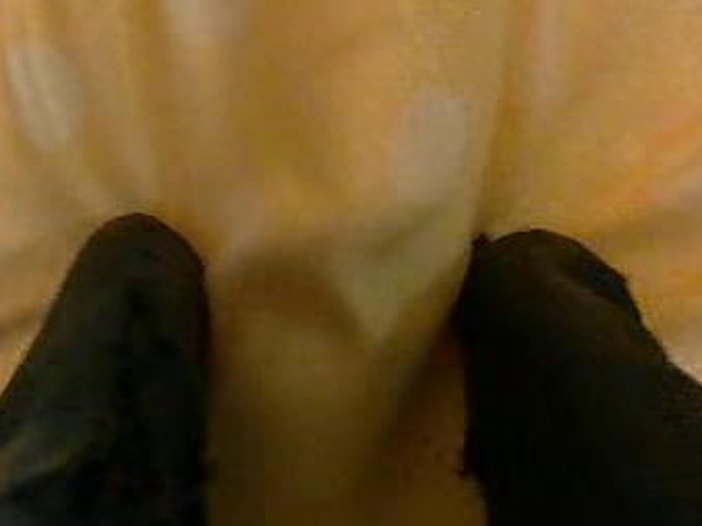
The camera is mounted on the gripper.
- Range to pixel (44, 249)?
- 10 centimeters.
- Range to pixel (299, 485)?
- 9 centimeters.
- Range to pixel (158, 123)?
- 9 centimeters.
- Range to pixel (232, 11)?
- 8 centimeters.
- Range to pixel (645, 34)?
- 9 centimeters.
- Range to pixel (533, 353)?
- 8 centimeters.
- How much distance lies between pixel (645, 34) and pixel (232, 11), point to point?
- 4 centimeters.
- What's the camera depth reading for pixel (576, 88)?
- 9 centimeters.
